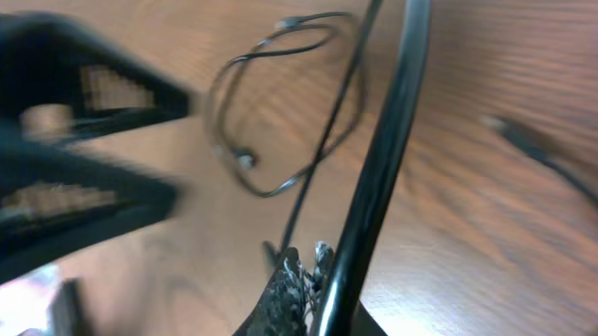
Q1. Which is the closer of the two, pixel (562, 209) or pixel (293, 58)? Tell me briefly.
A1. In the comparison between pixel (562, 209) and pixel (293, 58), the closer to the camera is pixel (562, 209).

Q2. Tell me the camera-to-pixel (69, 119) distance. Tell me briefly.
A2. Seen from the camera, pixel (69, 119) lies at a depth of 175mm.

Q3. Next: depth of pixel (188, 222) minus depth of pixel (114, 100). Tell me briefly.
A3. The difference in camera distance, pixel (188, 222) minus pixel (114, 100), is 212mm.

